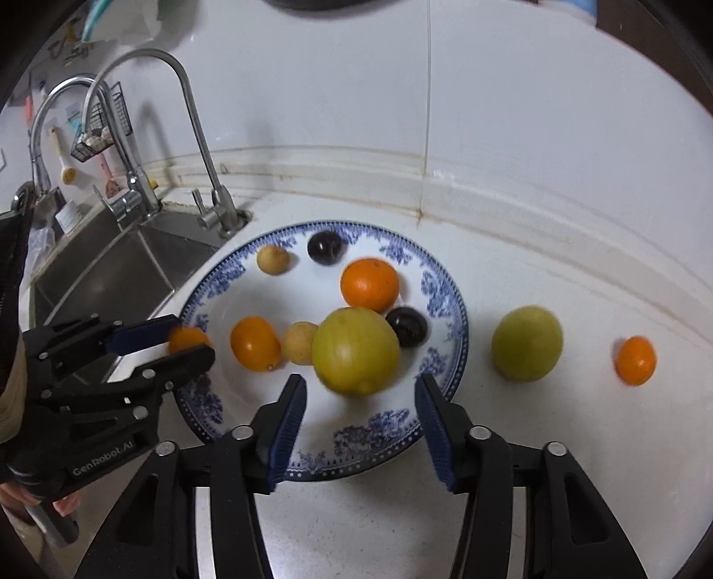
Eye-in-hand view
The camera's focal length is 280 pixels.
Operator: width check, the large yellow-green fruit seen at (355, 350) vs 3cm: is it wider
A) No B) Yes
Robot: B)
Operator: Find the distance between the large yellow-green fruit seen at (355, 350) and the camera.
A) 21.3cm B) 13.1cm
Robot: B)
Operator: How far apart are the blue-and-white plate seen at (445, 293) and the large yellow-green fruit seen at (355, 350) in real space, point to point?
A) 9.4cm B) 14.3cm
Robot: A)
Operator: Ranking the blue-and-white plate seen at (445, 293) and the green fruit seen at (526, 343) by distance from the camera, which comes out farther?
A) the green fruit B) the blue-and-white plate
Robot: B)
